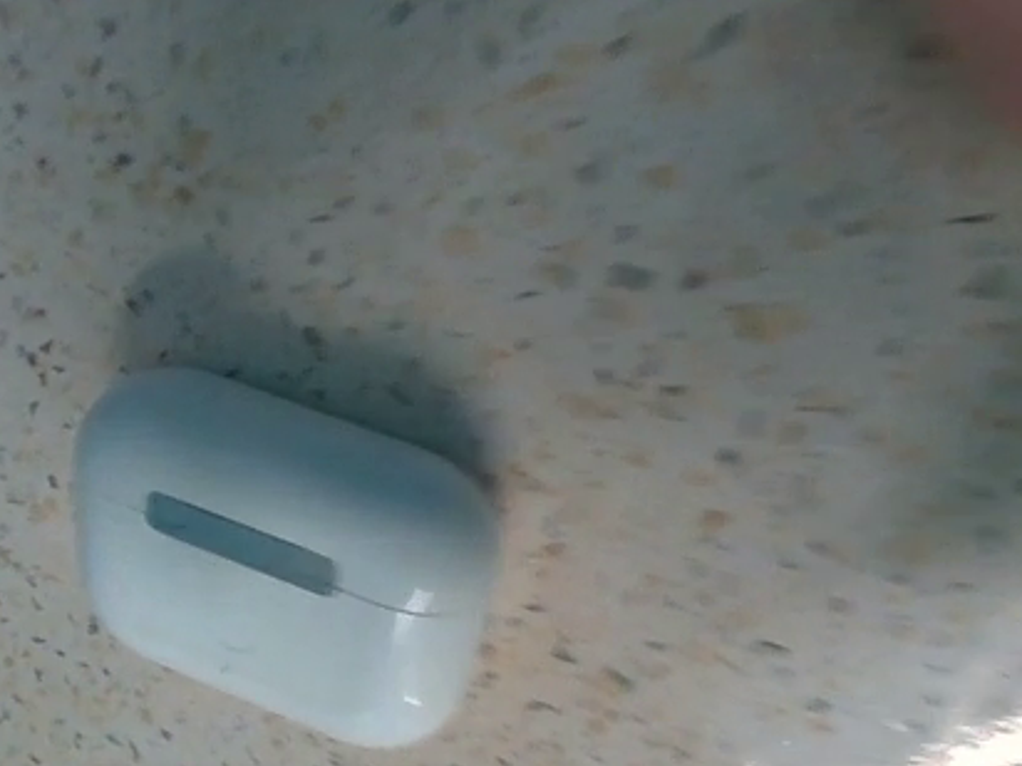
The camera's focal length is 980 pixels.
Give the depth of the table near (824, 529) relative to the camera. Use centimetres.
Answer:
~12.1 centimetres
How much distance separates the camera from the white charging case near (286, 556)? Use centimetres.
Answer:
~12.0 centimetres
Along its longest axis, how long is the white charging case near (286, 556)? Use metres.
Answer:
~0.058 metres
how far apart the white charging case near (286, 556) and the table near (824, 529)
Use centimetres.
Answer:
~6.7 centimetres
